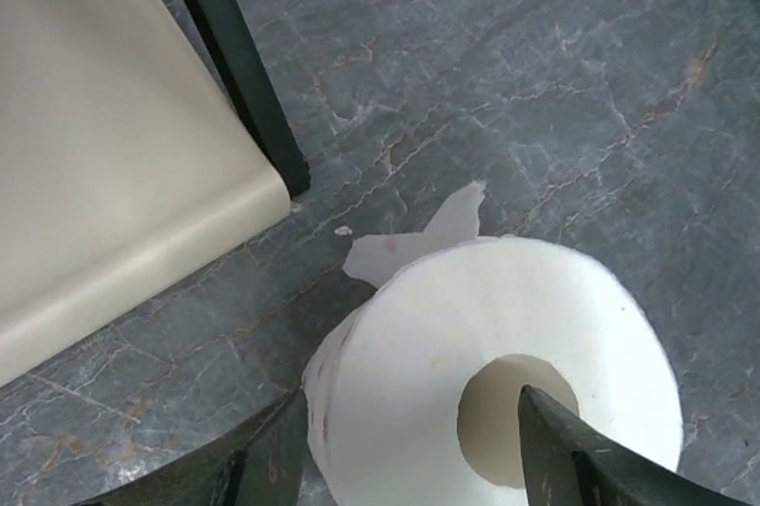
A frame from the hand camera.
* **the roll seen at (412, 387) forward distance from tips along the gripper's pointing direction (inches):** 0.2
